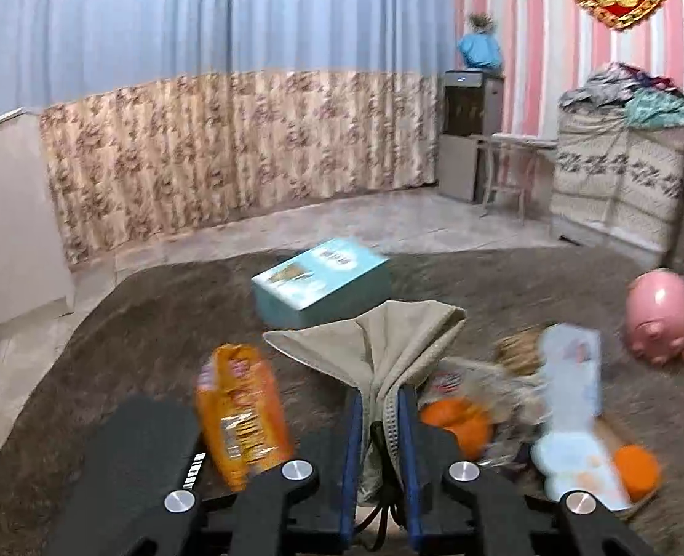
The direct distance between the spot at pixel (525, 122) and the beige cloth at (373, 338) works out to 285 cm.
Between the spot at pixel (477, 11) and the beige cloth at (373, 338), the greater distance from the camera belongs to the spot at pixel (477, 11).
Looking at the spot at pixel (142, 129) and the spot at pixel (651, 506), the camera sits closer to the spot at pixel (651, 506).
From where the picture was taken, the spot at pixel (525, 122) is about 239 cm away.
